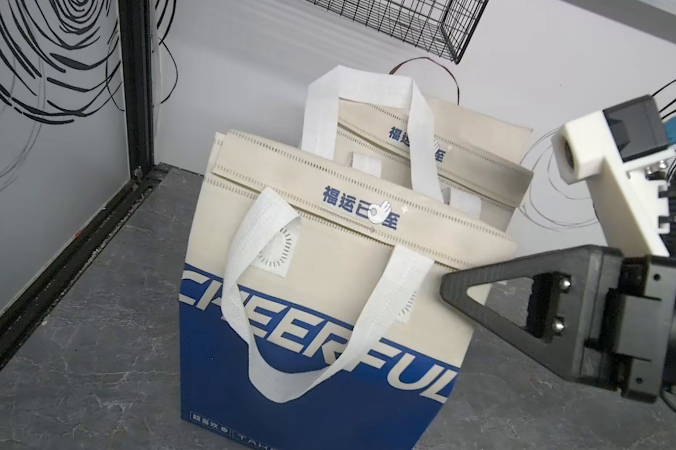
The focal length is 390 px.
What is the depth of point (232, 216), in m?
0.246
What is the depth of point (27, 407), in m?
0.338
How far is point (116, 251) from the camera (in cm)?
48.5
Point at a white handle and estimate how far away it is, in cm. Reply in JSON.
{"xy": [272, 214], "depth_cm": 23.9}
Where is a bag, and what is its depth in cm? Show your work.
Location: (323, 355)
Opposite edges: (186, 259), (458, 369)
Size in the image = sqrt((458 - 186)^2 + (369 - 259)^2) = 293 px
Real size ≈ 18.9 cm
Depth = focal length * real size / size in the image = 390 * 18.9 / 293 = 25.2 cm
